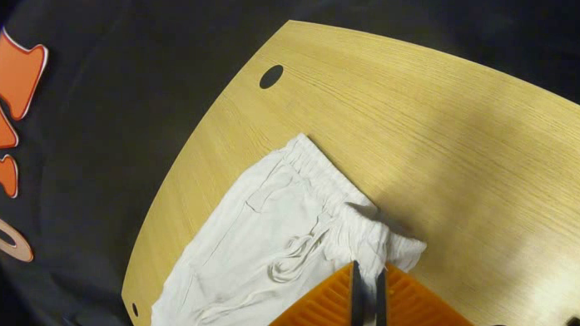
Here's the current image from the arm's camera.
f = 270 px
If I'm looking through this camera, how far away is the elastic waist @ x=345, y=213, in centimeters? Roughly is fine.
17 centimeters.
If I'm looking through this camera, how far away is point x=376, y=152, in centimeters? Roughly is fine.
26 centimeters.
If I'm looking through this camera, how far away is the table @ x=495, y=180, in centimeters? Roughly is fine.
17 centimeters.
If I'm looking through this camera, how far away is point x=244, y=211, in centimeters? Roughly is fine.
34 centimeters.
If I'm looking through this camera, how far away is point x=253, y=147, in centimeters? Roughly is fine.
39 centimeters.
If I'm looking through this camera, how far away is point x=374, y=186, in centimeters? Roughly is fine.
24 centimeters.
